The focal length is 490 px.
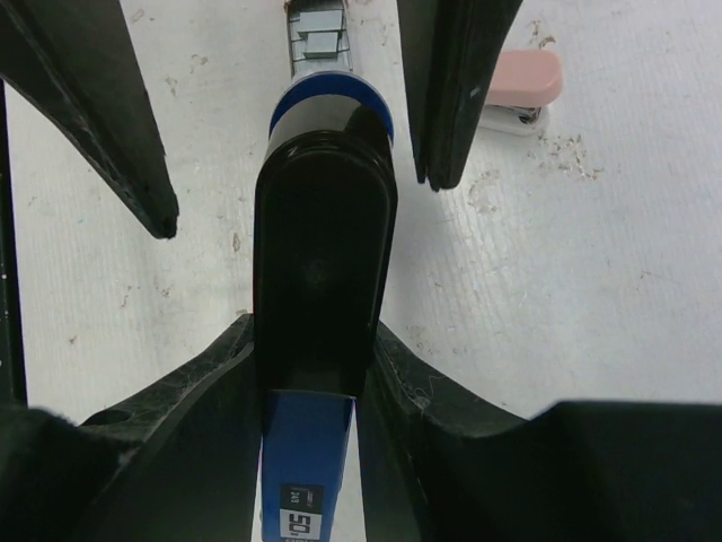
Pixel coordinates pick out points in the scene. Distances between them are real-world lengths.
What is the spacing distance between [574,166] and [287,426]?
22.1 centimetres

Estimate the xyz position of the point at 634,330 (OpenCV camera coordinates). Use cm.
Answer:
(13.9, 3.0, 26.2)

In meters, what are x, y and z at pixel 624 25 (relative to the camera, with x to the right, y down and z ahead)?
(0.143, -0.134, 0.278)

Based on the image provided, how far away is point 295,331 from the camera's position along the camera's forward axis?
105mm

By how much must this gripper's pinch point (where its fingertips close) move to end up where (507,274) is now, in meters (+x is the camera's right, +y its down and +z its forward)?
(0.094, -0.016, 0.123)

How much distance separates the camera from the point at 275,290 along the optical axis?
0.100 metres

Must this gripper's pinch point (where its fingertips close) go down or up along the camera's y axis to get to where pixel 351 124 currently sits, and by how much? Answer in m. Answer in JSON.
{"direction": "up", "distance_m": 0.046}

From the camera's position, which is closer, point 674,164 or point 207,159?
point 674,164

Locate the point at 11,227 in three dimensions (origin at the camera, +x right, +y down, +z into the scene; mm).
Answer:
(-238, -30, 312)

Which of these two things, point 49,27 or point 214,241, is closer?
point 49,27

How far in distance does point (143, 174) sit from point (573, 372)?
23.5 centimetres

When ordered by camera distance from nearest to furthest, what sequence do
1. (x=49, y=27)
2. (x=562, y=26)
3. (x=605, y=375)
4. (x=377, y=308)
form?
(x=49, y=27) → (x=377, y=308) → (x=605, y=375) → (x=562, y=26)

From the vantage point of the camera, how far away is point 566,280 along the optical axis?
268mm

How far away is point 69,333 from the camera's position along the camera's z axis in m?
0.299

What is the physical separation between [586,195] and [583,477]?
26.4cm

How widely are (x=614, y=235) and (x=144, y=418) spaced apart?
10.24 inches

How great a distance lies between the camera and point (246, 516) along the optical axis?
0.396 ft

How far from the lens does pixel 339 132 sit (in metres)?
0.088

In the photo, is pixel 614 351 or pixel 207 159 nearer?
pixel 614 351

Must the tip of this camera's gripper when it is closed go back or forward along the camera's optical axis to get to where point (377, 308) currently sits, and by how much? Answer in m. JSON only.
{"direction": "back", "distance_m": 0.044}

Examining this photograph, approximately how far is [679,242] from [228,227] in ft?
0.806

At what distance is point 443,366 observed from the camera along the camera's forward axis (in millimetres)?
271

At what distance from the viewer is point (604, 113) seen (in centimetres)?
27.5

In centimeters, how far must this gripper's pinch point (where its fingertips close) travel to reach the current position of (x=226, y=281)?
15.6

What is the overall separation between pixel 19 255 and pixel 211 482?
12.31 inches

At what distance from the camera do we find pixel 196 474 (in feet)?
0.226

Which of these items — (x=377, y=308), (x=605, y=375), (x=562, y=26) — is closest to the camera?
(x=377, y=308)
